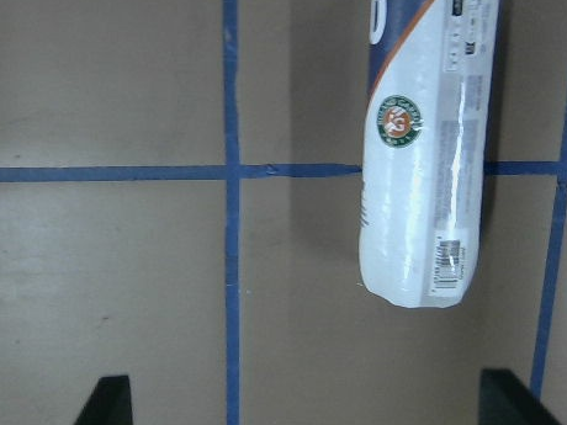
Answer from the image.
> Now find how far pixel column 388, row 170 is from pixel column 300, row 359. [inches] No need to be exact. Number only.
7
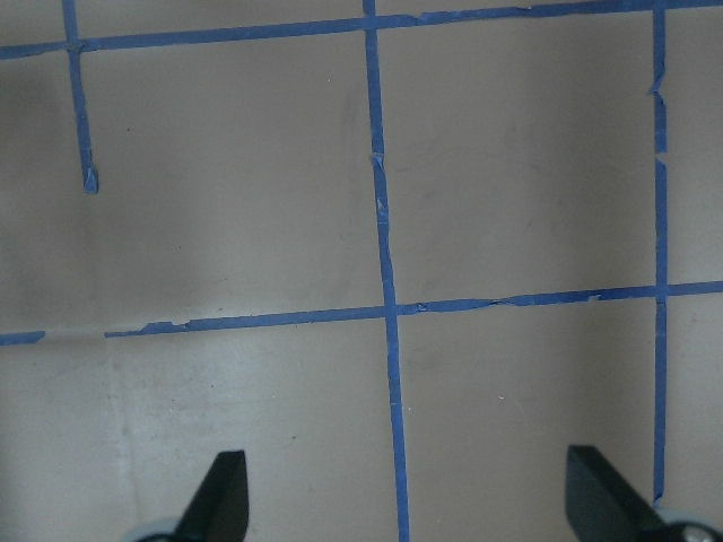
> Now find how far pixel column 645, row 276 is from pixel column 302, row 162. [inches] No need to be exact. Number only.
12
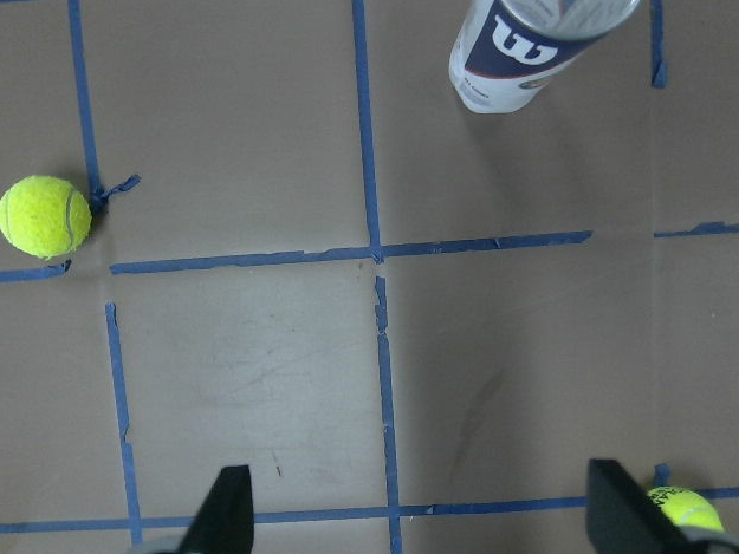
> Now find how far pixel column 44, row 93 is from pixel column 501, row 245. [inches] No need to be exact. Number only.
16
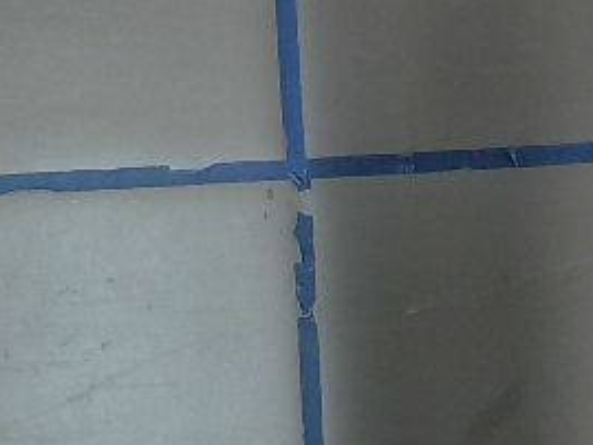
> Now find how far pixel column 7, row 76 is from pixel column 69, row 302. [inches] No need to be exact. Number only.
5
